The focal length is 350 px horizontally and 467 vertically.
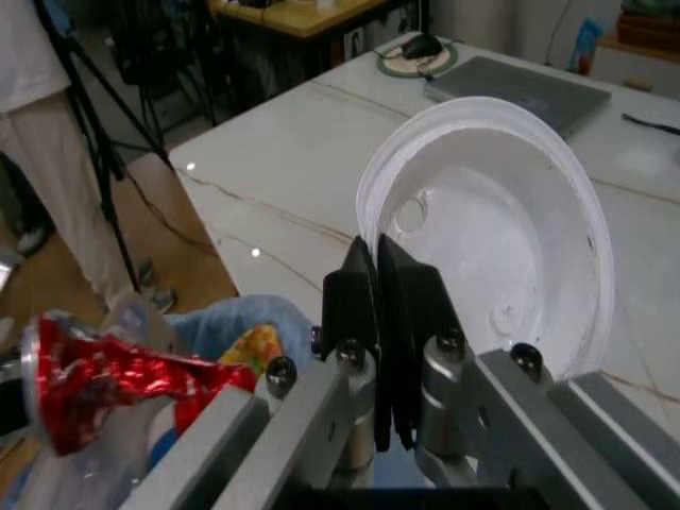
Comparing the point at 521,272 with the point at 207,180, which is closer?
the point at 521,272

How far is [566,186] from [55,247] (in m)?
2.544

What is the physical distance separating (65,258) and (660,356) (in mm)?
2420

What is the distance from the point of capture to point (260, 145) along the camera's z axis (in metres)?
0.748

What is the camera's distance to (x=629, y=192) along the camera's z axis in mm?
487

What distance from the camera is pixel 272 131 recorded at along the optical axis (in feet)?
2.554

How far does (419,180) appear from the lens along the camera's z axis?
158 millimetres

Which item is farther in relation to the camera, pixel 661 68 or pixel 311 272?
pixel 661 68

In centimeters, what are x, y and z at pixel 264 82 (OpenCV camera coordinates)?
(-44.8, -79.1, 204.2)

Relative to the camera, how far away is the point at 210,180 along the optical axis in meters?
0.687

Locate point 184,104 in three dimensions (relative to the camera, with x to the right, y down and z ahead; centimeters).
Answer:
(-127.7, -95.2, 280.4)

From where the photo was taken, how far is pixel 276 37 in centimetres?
149.9

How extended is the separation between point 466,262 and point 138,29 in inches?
119.25

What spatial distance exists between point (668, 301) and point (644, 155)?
9.82 inches

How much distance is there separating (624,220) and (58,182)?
57.14 inches

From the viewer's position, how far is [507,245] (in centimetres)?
15.7

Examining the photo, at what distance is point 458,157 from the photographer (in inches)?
6.19

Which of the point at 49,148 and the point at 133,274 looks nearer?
the point at 49,148

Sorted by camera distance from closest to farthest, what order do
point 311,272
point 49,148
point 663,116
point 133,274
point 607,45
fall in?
point 311,272
point 663,116
point 49,148
point 133,274
point 607,45

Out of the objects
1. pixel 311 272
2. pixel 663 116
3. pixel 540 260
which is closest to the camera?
pixel 540 260

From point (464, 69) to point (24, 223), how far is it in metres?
2.466

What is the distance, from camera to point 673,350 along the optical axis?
0.342 metres

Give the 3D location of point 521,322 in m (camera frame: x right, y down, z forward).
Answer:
(0.081, 0.021, 0.151)
